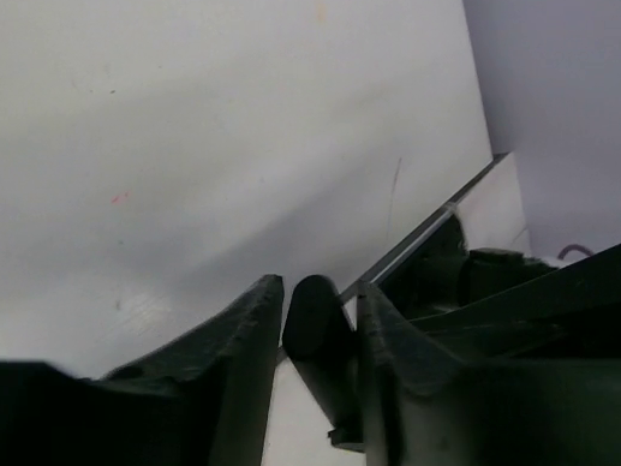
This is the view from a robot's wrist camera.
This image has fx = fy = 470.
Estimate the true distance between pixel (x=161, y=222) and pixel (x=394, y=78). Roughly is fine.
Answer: Roughly 309 mm
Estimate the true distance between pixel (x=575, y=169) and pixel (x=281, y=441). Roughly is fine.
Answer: Roughly 538 mm
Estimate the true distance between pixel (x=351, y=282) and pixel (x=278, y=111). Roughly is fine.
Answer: Roughly 183 mm
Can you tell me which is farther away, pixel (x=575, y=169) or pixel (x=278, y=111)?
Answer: Pixel (x=575, y=169)
